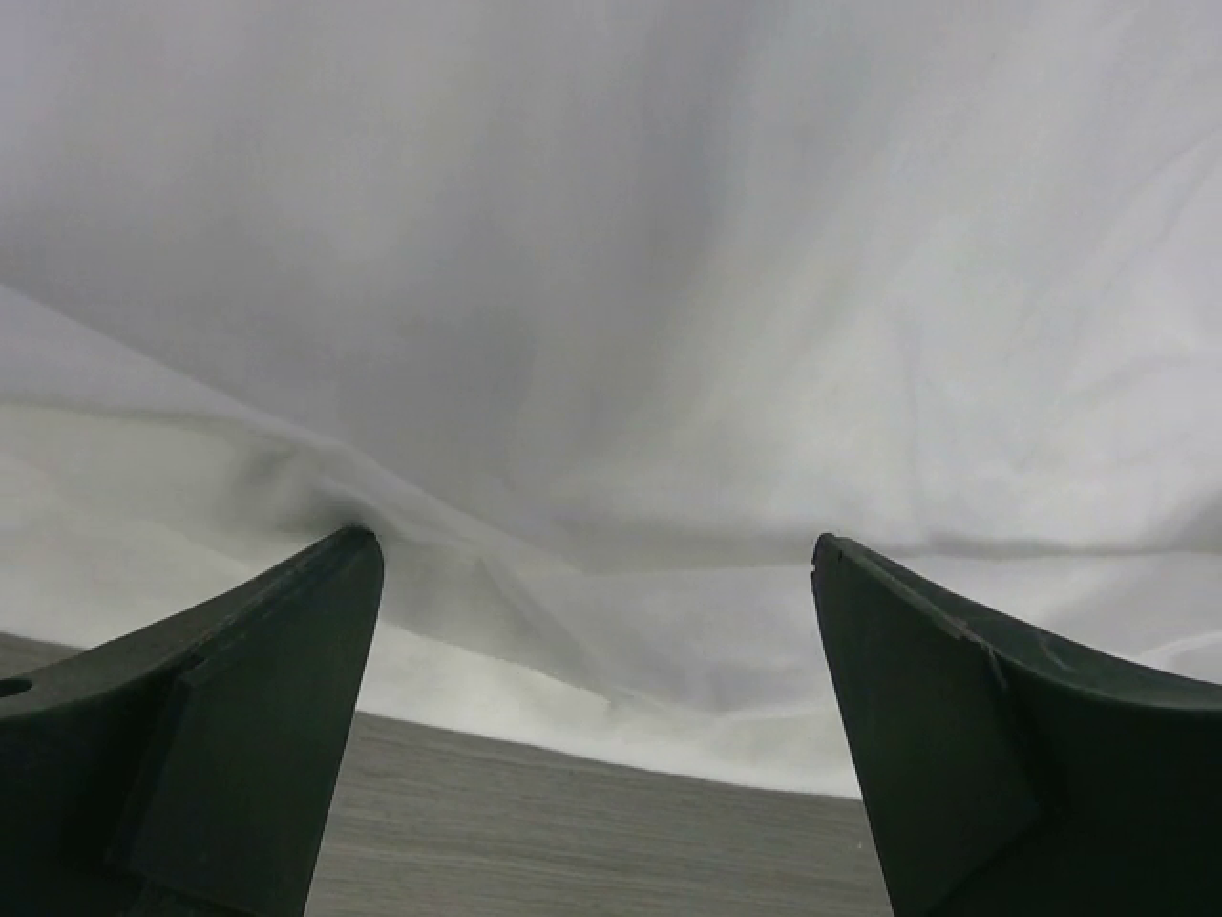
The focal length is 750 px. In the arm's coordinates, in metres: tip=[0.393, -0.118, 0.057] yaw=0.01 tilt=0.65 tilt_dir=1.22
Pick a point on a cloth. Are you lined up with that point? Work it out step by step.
Cloth: at (608, 300)
Where the gripper would land if lowered straight down: (555, 494)
Offset right in the image ≈ 0.013 m
Offset up in the image ≈ 0.047 m
Image right, in the arm's axes = (cos(yaw), sin(yaw)) = (cos(0.01), sin(0.01)) = (1.000, 0.010)
Image up, in the arm's axes = (-sin(yaw), cos(yaw)) = (-0.010, 1.000)
Move = offset right × image right + offset up × image up = 0.013 × (1.000, 0.010) + 0.047 × (-0.010, 1.000) = (0.013, 0.047) m
New position = tip + move = (0.393, -0.118) + (0.013, 0.047) = (0.406, -0.071) m
Length of the move = √(0.013² + 0.047²) = 0.049 m
Lined up (within 0.02 m)? 0.049 ≥ 0.02, so no
